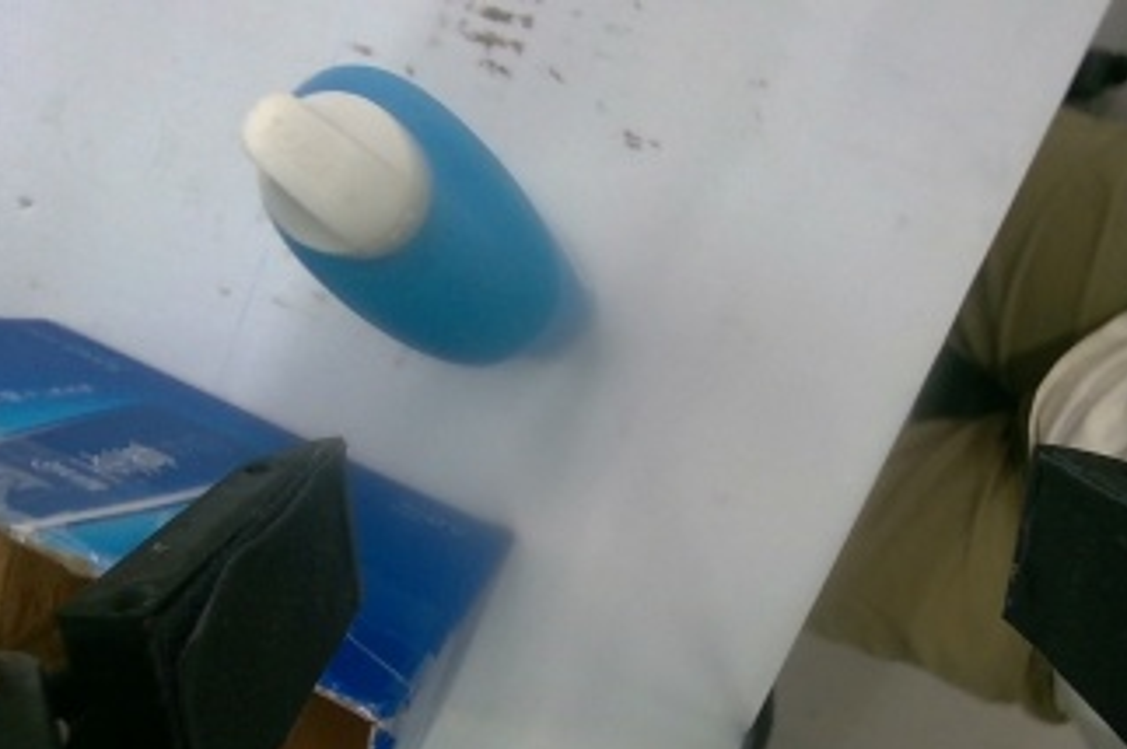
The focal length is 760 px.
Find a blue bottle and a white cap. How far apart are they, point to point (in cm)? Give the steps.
Blue bottle: pixel (407, 218), depth ≈ 16.1 cm
White cap: pixel (334, 152), depth ≈ 15.0 cm
Offset in the image plane ≈ 1.6 cm
Depth offset = 16.1 − 15.0 = 1.1 cm
Distance = √(offset in the image plane² + depth offset²) = √(1.6² + 1.1²) = 1.9 cm
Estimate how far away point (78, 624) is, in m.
0.06
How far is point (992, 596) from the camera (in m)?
0.45
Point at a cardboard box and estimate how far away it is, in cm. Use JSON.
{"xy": [40, 446], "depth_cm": 23.6}
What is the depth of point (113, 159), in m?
0.35
